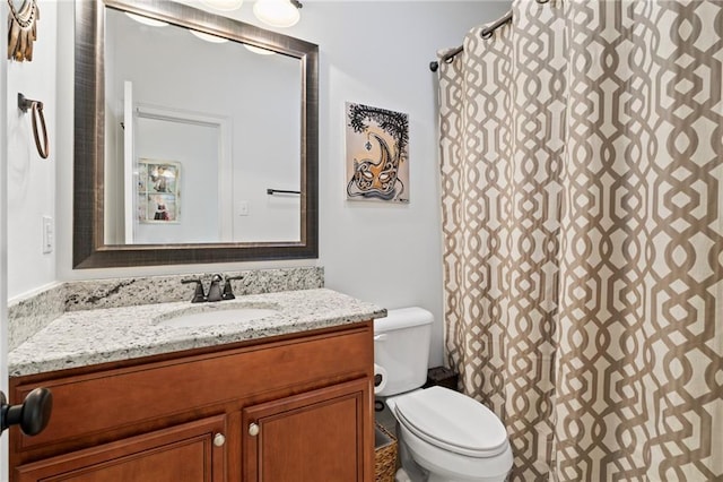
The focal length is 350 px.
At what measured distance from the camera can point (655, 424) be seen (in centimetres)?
112

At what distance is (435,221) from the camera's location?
79.9 inches

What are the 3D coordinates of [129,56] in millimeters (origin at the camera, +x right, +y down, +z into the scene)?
(-860, -684, 1303)

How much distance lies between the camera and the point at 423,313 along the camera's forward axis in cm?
177

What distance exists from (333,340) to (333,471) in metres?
0.40

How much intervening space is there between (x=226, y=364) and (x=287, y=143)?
1021 mm

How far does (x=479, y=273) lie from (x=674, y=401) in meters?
0.85

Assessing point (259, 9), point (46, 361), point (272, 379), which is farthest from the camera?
point (259, 9)

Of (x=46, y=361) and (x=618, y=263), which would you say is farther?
(x=618, y=263)

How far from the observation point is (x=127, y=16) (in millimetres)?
1290

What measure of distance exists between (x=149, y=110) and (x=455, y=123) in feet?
4.73

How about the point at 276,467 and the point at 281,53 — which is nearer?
the point at 276,467

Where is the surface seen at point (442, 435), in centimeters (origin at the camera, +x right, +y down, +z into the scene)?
(30, 71, 130)

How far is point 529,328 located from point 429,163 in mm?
1015

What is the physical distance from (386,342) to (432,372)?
483 mm

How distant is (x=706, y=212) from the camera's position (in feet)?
3.35

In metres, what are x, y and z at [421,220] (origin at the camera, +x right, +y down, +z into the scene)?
(0.34, -0.12, 1.98)

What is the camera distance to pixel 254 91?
5.04 feet

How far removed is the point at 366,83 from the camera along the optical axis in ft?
5.86

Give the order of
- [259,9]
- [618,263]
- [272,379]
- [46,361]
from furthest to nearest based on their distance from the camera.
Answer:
[259,9], [618,263], [272,379], [46,361]

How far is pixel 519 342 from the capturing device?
1.54 m

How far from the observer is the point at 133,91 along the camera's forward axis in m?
1.31

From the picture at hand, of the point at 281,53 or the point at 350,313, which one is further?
the point at 281,53
